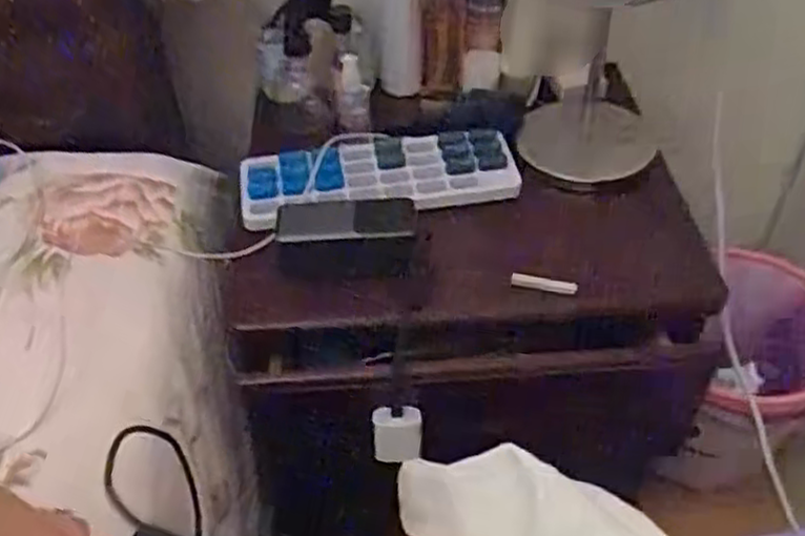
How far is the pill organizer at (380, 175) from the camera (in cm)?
79.6
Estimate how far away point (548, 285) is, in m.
0.704
